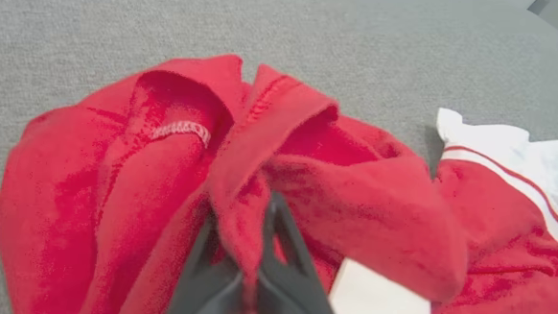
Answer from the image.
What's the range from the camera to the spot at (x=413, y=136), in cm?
31.7 cm.
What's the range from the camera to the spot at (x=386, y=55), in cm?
37.6 cm.
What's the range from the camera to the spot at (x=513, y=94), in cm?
42.1 cm.
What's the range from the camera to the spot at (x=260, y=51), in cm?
30.7 cm.
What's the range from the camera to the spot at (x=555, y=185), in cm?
30.8 cm.
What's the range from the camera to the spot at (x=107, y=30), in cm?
26.5 cm.
